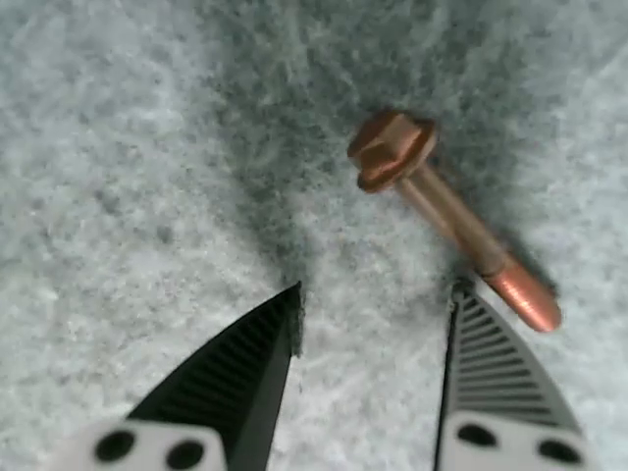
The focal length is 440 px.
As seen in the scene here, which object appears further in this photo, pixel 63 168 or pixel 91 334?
pixel 91 334

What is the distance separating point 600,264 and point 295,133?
0.295ft

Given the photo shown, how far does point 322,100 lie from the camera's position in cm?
10.5

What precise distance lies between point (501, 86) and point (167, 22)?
0.077 meters

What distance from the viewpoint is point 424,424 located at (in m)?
0.147

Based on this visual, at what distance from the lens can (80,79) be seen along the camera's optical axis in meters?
0.104

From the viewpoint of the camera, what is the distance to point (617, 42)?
9.8cm

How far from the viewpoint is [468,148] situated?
109mm

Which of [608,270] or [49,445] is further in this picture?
[49,445]

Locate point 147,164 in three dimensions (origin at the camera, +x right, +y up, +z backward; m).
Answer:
(-0.042, 0.018, -0.112)

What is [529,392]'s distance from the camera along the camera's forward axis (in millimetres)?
86

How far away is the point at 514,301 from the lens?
0.119 m

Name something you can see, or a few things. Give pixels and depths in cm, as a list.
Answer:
- copper-coloured metal hex-head bolt (442, 211): 11.0 cm

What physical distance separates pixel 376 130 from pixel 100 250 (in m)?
0.081

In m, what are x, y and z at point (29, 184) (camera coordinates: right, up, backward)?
(-0.074, 0.014, -0.115)

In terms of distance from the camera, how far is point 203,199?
115 mm

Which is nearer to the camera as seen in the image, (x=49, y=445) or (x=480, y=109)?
(x=480, y=109)

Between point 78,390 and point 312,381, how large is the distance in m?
0.075
